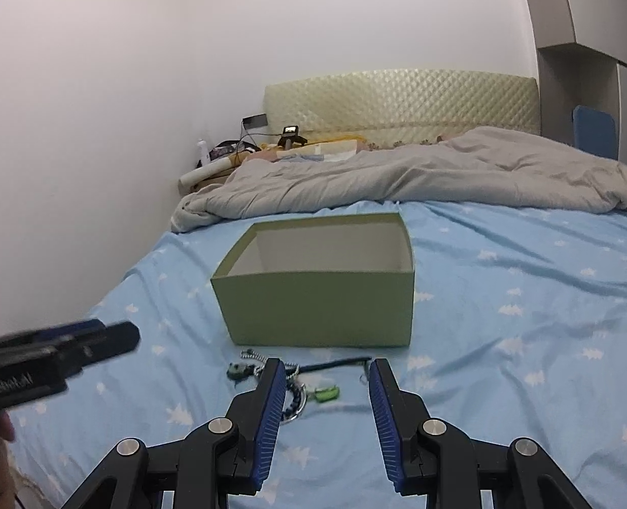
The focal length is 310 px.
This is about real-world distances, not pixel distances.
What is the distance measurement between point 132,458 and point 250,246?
447mm

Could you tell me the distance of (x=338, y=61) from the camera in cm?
165.4

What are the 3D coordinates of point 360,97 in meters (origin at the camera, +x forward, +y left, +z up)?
(1.678, -0.269, 0.941)

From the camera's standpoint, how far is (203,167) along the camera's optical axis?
1.635 metres

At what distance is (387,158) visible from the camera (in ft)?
3.865

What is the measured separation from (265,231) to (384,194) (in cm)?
44.0

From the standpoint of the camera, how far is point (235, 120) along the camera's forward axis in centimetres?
191.6

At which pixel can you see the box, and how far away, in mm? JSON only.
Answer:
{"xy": [321, 304], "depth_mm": 350}

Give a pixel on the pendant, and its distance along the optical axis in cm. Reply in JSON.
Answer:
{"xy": [326, 394], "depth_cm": 29.8}

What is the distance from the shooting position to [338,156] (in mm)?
1492

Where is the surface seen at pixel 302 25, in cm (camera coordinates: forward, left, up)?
(158.0, 8.1, 146.1)

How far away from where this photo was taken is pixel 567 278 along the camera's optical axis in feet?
1.298

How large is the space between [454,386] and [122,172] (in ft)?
4.750

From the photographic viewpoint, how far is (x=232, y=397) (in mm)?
318

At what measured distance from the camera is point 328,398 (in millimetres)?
298

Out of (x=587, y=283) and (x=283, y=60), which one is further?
(x=283, y=60)

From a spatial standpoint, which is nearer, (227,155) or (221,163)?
(221,163)

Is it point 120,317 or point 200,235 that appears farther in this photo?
point 200,235

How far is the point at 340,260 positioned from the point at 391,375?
0.413m
